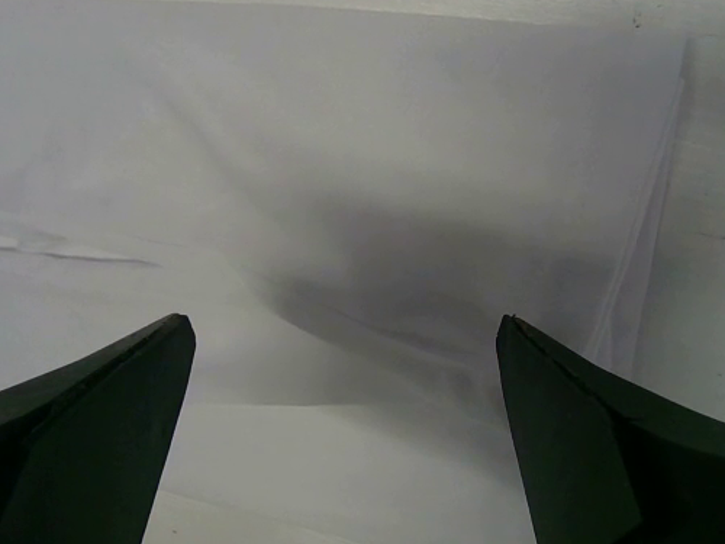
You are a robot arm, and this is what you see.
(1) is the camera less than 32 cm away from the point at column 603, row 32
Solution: Yes
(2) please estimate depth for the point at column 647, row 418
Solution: 8.2 cm
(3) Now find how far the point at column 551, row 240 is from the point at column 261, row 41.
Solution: 10.4 cm
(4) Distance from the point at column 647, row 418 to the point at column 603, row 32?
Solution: 9.8 cm
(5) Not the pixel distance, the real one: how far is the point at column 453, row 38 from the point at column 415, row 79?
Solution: 1.5 cm
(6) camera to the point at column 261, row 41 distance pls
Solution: 16.9 cm
